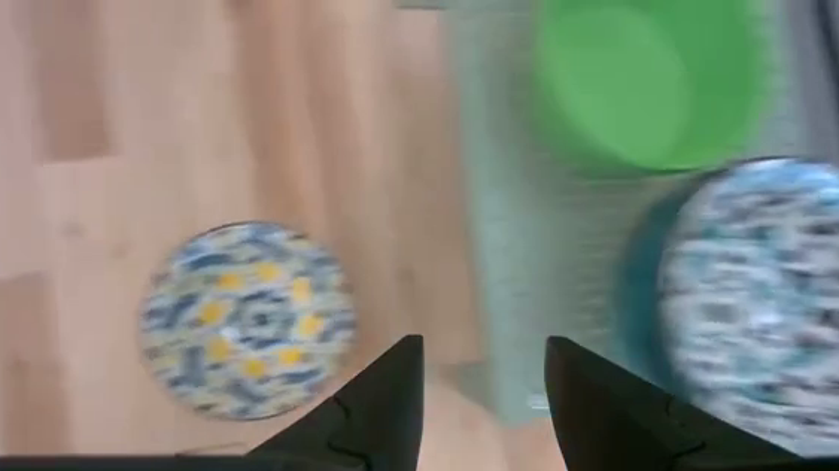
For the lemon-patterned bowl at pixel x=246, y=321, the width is 120 millimeters.
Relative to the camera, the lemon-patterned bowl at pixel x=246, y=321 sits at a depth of 338 millimeters.
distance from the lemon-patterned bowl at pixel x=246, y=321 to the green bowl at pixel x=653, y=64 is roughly 298 millimeters
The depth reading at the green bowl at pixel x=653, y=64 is 255 millimeters.
